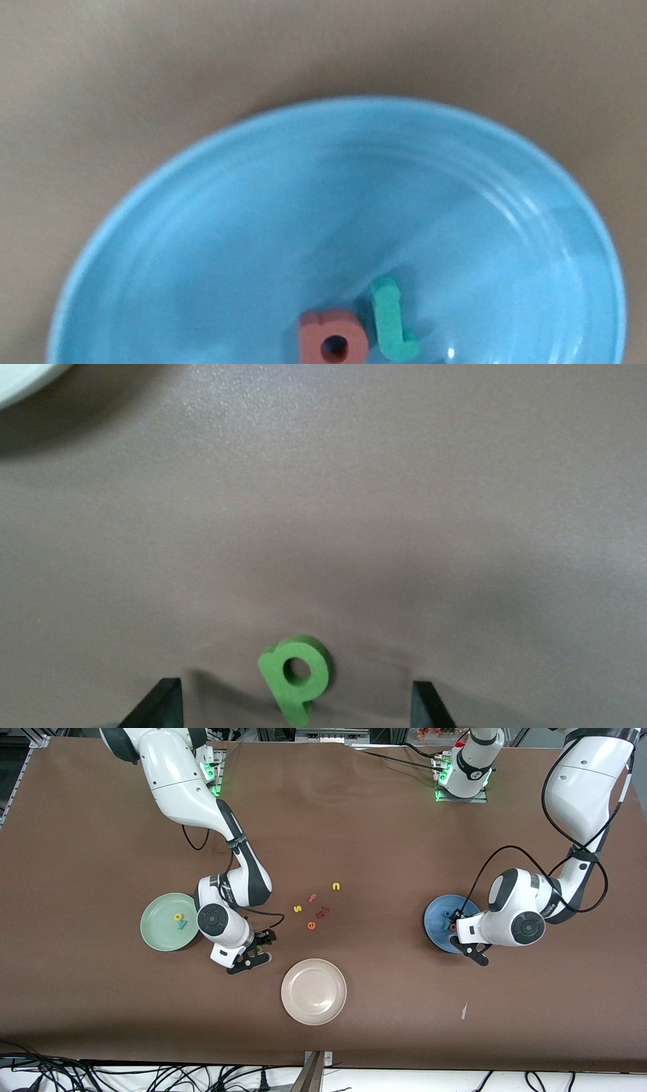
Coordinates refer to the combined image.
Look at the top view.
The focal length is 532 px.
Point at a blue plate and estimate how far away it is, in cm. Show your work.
Pixel: (160, 256)
Opposite edges: (55, 313), (624, 313)
Apparent size = 624 − 55 = 569 px
Real size ≈ 18.6 cm
Depth = focal length × real size / apparent size = 532 × 18.6 / 569 = 17.4 cm
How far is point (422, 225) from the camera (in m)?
0.187
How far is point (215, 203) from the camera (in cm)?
16.8
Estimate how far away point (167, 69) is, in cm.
16.4
